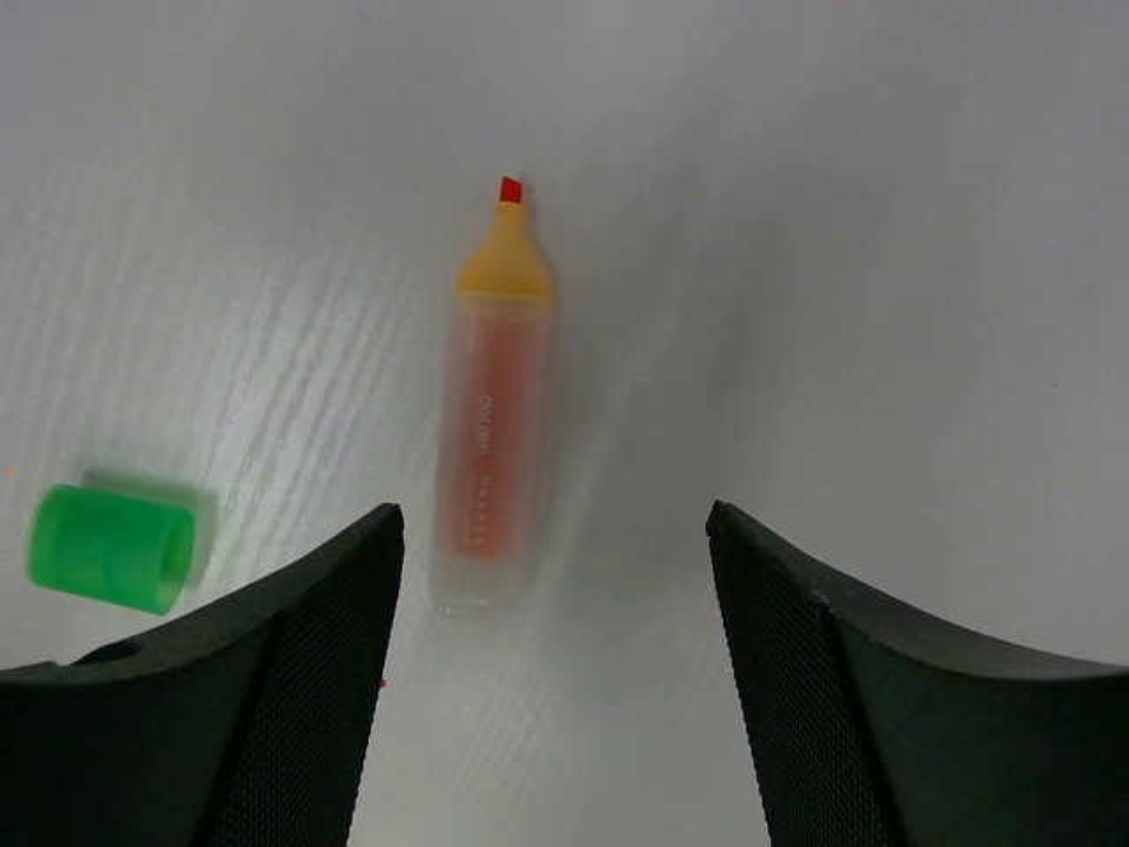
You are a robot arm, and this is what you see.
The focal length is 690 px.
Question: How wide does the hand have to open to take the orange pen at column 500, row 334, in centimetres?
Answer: Roughly 2.4 centimetres

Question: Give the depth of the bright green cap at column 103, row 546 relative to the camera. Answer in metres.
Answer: Roughly 0.158 metres

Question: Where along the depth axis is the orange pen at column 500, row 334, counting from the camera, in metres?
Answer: Roughly 0.159 metres

